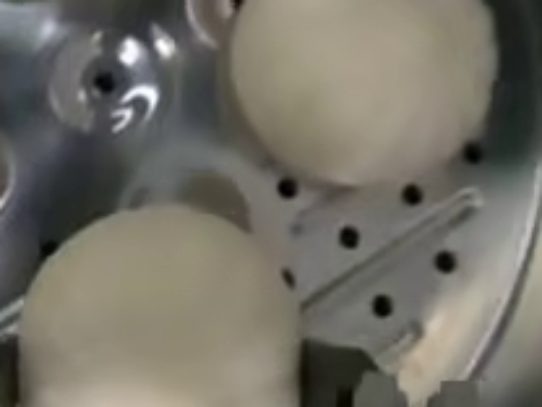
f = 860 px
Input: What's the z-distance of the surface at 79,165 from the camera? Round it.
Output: about 26 cm
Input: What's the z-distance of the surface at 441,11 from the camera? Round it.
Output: about 24 cm
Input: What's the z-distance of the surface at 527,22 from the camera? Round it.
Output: about 28 cm
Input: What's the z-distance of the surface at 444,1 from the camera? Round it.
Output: about 24 cm
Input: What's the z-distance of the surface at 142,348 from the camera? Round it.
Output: about 22 cm
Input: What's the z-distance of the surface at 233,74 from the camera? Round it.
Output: about 26 cm
